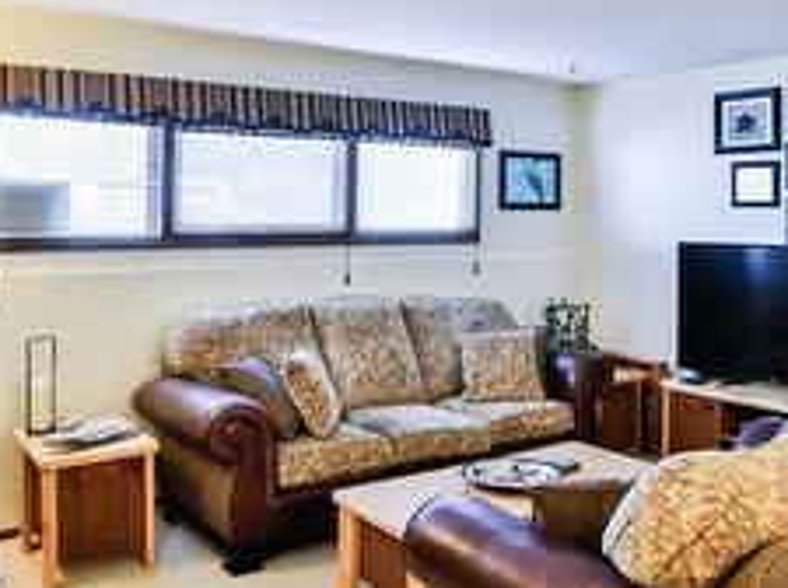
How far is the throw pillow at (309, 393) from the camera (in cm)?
389.0
